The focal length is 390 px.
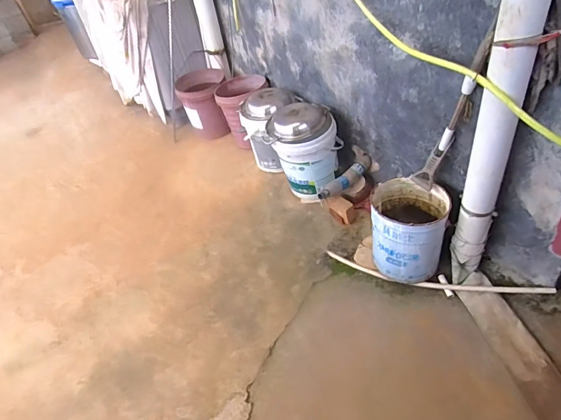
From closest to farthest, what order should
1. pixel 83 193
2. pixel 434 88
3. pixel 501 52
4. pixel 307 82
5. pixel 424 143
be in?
pixel 501 52 < pixel 434 88 < pixel 424 143 < pixel 307 82 < pixel 83 193

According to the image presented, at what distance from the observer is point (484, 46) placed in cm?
100.6

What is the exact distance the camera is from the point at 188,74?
8.147 feet

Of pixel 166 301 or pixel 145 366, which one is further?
pixel 166 301

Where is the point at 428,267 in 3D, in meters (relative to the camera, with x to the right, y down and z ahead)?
(0.599, 0.231, 1.553)

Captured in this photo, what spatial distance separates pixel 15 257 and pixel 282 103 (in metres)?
1.60

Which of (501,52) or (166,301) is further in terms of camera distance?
(166,301)

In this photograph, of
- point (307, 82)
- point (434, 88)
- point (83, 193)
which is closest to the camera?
point (434, 88)

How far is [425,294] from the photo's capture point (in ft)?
5.24

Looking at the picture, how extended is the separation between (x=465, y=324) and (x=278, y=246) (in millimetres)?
851

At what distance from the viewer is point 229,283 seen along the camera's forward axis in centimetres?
178.7

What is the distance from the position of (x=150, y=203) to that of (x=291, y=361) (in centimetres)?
124.9

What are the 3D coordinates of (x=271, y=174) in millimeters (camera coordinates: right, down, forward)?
(-46, -206, 2188)

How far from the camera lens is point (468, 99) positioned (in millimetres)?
1218

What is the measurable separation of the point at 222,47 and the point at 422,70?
4.779ft

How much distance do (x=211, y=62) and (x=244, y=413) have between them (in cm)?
196.9

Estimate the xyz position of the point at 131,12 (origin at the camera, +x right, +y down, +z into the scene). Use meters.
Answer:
(-0.819, -1.102, 2.159)

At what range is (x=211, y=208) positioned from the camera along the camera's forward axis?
6.927 feet

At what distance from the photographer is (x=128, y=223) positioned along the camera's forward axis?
2.18 m

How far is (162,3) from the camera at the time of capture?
218.8 cm

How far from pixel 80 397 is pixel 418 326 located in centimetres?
128.7

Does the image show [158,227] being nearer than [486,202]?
No

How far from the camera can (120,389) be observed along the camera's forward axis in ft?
5.16
